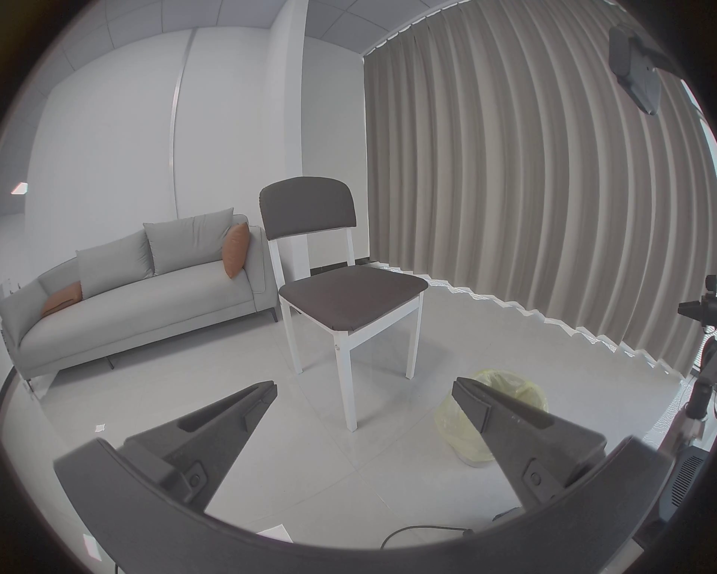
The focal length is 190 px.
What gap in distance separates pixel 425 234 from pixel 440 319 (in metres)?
0.98

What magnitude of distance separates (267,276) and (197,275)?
43.6 cm

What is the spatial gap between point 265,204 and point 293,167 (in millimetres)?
757

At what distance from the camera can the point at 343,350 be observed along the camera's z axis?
0.45 metres

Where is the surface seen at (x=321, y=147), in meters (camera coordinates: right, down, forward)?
(-0.422, -1.539, 1.808)

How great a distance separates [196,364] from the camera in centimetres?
81.8

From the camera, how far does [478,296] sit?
1.50 m

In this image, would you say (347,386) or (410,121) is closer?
(347,386)

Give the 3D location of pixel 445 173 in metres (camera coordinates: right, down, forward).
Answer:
(0.761, -1.015, 1.477)

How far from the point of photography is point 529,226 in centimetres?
107.8

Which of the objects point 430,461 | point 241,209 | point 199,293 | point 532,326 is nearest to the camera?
point 430,461

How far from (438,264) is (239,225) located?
165.7cm

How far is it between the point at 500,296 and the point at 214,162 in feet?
8.46

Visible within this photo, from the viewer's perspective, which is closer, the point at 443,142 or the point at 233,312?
the point at 233,312

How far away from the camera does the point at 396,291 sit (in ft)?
1.77

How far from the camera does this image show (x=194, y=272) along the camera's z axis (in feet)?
3.18

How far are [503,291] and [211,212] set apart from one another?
2476 mm

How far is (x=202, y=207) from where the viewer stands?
1.25m

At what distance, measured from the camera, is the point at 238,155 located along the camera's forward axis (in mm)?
1232

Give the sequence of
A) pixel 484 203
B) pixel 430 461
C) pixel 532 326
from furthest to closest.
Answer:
pixel 484 203 > pixel 532 326 > pixel 430 461

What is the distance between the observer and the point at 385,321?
1.708ft

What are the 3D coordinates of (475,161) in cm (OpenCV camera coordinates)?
(93.3, -102.8, 124.5)

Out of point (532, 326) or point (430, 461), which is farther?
point (532, 326)
